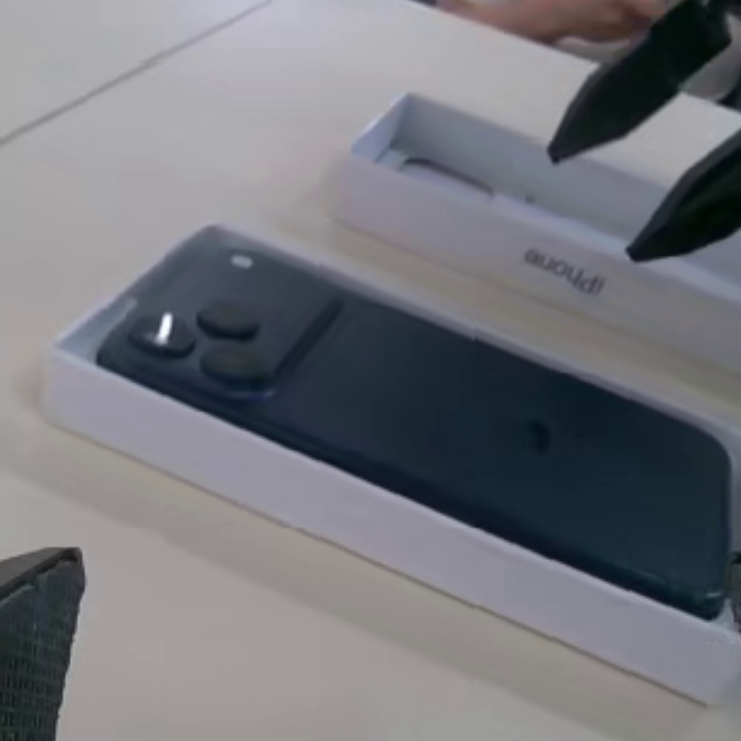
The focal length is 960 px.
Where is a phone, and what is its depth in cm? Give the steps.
Position in the image: (323, 357)
Endpoints: (133, 288), (730, 536)
Span in pixels = sqrt((730 - 133)**2 + (536 - 288)**2) = 646 px
Actual span ~ 15.8 cm
Distance = focal length * actual span / span in pixels = 960 * 15.8 / 646 = 23.5 cm
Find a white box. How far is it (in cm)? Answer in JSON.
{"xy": [434, 204], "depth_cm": 35.2}
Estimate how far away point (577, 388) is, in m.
0.265
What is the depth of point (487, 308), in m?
0.347
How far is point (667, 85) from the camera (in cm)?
32.3
